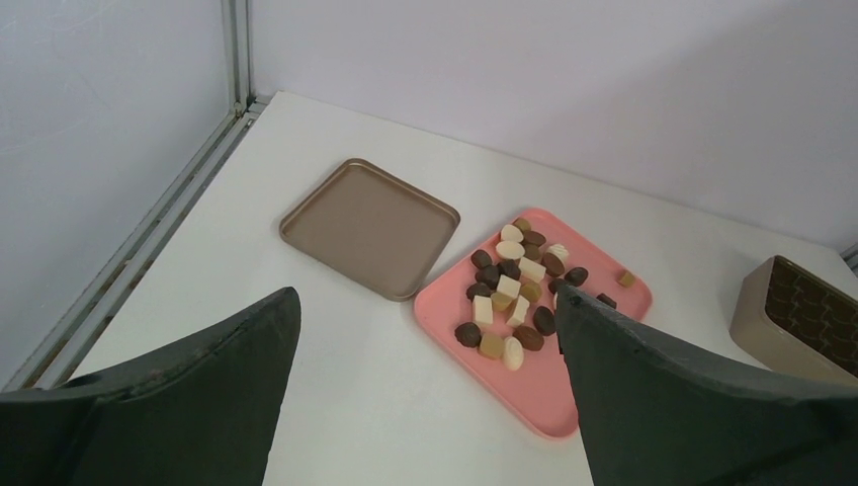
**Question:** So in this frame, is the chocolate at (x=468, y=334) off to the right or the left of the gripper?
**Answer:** right

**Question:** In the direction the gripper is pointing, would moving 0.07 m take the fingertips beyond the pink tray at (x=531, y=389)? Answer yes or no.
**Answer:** no

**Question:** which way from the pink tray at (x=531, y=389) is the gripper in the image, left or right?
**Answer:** left

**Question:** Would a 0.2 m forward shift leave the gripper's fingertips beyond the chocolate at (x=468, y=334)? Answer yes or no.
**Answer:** yes

